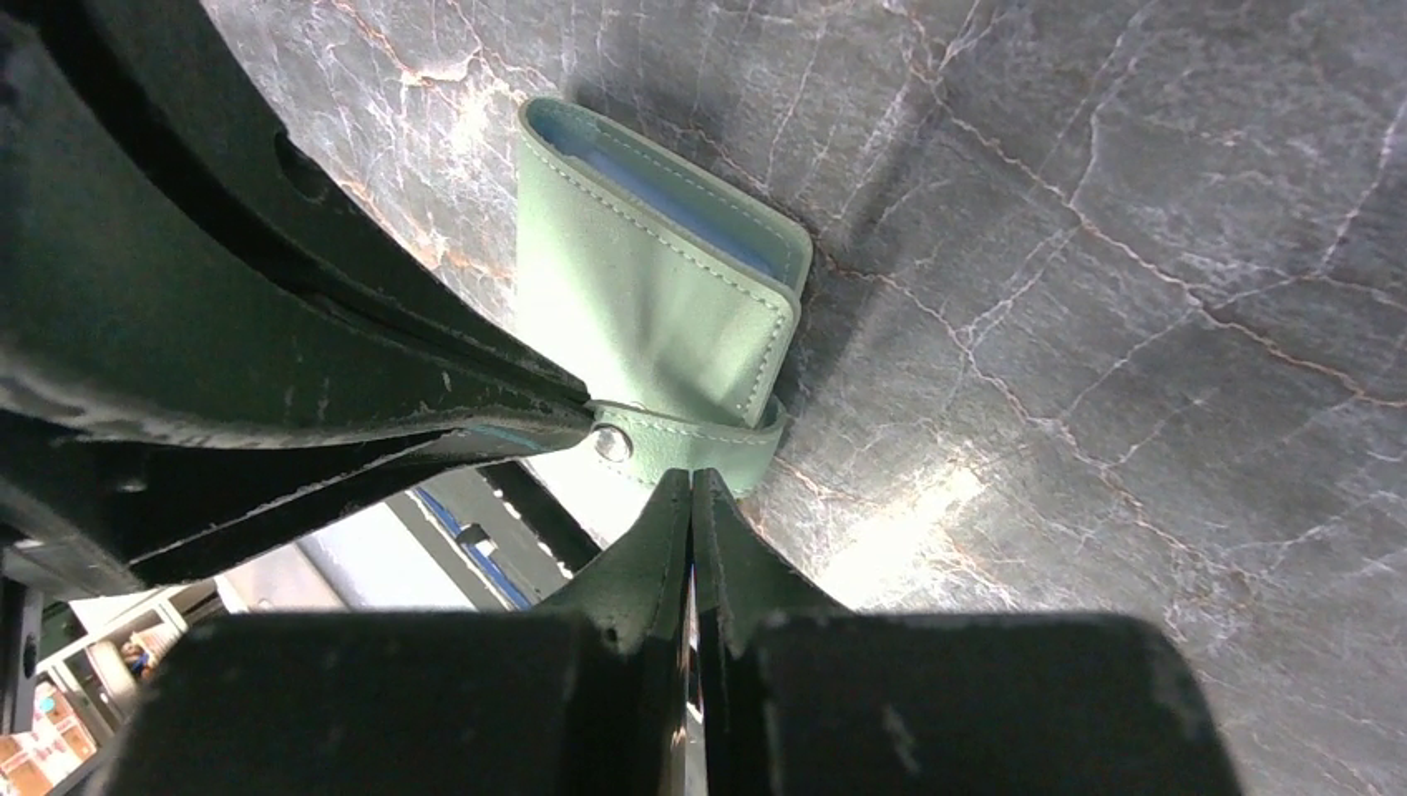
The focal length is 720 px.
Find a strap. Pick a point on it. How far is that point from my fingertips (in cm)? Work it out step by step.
Where the fingertips would meet: pixel (694, 483), depth: about 14.9 cm
Strap: pixel (652, 443), depth: about 14.9 cm
Forward = object depth - fingertip depth = 14.9 - 14.9 = 0.0 cm
Right of the fingertips: about -0.9 cm
Down from the fingertips: about -0.8 cm
Total distance = sqrt(forward^2 + right^2 + down^2) = sqrt(0.0^2 + (-0.9)^2 + (-0.8)^2) = 1.2 cm
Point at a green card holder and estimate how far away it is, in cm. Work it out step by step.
Pixel: (661, 261)
Edge pixels: (619, 475), (670, 153)
Span in the image = sqrt((670 - 619)^2 + (475 - 153)^2) = 326 px
Real span: about 6.9 cm
Depth = focal length * real span / span in the image = 720 * 6.9 / 326 = 15.2 cm
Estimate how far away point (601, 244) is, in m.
0.147
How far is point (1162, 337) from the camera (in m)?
0.105
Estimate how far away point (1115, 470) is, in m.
0.119
